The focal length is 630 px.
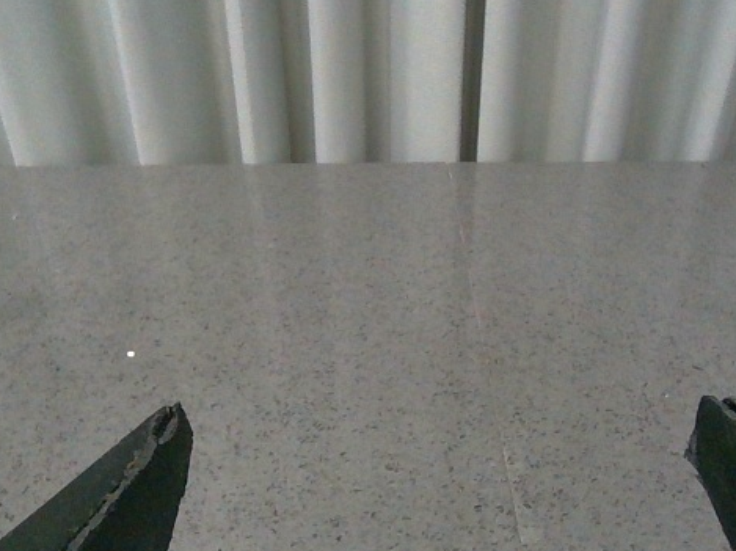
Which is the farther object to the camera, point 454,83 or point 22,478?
point 454,83

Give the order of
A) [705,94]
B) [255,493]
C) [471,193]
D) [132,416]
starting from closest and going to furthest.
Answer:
1. [255,493]
2. [132,416]
3. [471,193]
4. [705,94]

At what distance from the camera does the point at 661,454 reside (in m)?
0.30

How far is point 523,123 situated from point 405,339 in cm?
37.4

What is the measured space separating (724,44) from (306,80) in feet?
1.39

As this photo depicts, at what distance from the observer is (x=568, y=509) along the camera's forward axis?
0.28 m

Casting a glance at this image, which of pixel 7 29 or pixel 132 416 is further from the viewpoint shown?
pixel 7 29

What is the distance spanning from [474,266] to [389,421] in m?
0.18

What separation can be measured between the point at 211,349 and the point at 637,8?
517 mm

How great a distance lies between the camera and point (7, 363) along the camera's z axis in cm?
37.4

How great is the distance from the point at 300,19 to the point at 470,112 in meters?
0.20

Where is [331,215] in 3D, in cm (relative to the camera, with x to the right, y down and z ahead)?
(-3.2, -5.3, 55.6)

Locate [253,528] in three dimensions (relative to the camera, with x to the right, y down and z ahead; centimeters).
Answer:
(-5.0, 11.0, 27.1)

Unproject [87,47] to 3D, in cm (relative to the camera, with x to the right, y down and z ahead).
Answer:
(-29.7, -24.1, 66.0)

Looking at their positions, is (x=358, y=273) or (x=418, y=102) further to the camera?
(x=418, y=102)

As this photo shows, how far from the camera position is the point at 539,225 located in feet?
1.75

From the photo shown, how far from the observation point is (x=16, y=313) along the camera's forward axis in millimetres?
422

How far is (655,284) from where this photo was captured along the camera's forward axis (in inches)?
17.52

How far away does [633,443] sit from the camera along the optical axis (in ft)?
1.02

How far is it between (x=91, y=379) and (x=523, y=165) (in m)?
0.48

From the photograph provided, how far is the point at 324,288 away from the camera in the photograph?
1.460 ft

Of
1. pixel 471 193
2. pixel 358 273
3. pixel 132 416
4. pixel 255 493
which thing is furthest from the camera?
pixel 471 193

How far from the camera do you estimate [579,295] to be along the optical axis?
1.421 ft
